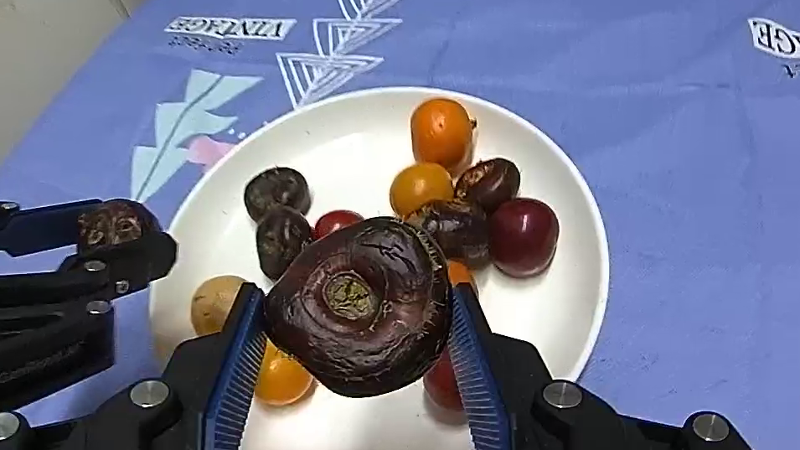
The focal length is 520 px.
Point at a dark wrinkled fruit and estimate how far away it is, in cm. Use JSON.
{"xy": [357, 307], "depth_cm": 11.1}
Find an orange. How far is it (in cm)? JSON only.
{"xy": [441, 126], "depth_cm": 30.0}
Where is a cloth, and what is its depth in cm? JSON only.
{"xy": [743, 134], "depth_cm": 28.6}
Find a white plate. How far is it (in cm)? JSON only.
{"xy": [389, 444], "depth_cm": 22.3}
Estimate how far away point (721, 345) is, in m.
0.21
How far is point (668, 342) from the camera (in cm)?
22.3
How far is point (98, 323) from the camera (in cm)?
12.4
